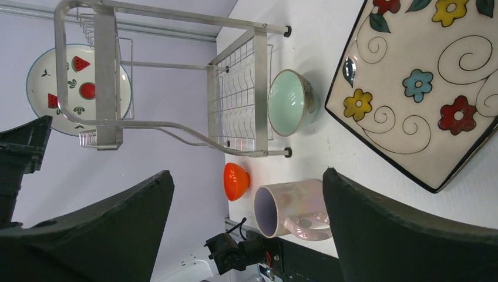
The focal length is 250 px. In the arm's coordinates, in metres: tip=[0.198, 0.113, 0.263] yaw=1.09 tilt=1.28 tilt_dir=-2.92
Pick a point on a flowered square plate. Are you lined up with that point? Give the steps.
Flowered square plate: pixel (412, 98)
Spot straight below the gripper: (462, 154)
Gap right in the image ≈ -0.057 m
Gap up in the image ≈ 0.062 m
Image right, in the arm's axes = (cos(yaw), sin(yaw)) = (cos(1.09), sin(1.09)) = (0.462, 0.887)
Image up, in the arm's axes = (-sin(yaw), cos(yaw)) = (-0.887, 0.462)
Move = gap right × image right + gap up × image up = -0.057 × (0.462, 0.887) + 0.062 × (-0.887, 0.462) = (-0.081, -0.022) m
Target = tip + move = (0.198, 0.113) + (-0.081, -0.022) = (0.117, 0.091) m
Distance to move = √((-0.081)² + (-0.022)²) = 0.084 m
Lined up (within 0.02 m)? 0.084 ≥ 0.02, so no
